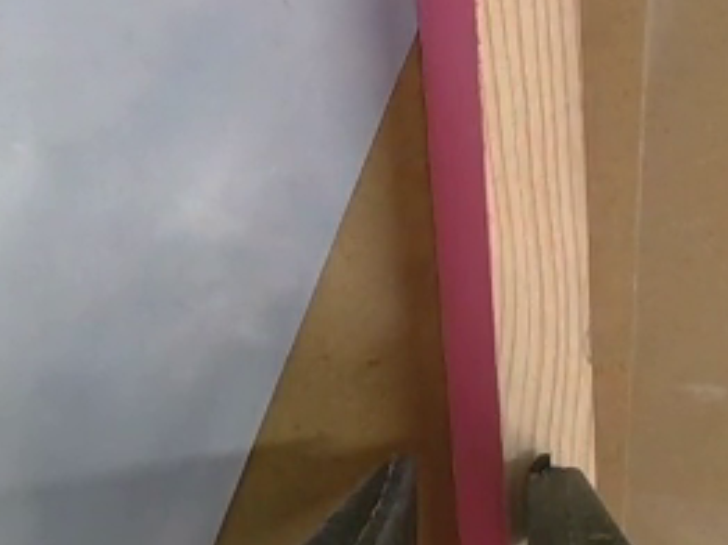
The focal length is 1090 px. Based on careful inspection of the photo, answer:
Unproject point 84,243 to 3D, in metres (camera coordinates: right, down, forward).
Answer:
(-0.034, -0.003, 0.143)

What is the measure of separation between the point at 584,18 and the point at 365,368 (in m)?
0.06

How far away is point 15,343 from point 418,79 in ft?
0.20

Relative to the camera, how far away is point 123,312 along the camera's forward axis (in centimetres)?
14.6

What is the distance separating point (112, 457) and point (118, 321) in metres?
0.02

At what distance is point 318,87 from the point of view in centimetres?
14.8

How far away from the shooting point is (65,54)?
13.8cm

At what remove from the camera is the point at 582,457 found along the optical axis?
0.17 m

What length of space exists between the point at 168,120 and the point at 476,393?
5.6cm

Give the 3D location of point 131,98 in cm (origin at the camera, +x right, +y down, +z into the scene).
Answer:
(-2.8, -2.1, 14.1)

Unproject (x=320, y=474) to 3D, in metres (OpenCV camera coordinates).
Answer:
(-0.006, 0.029, 0.159)

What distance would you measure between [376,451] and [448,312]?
0.02 m

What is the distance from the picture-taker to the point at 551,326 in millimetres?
157

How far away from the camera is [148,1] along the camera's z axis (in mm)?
139

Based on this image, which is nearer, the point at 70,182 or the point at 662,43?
the point at 70,182

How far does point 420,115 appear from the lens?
0.15 m

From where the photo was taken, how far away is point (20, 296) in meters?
0.14

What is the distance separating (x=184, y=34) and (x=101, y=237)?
0.090 feet

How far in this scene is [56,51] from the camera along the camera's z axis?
0.14 meters
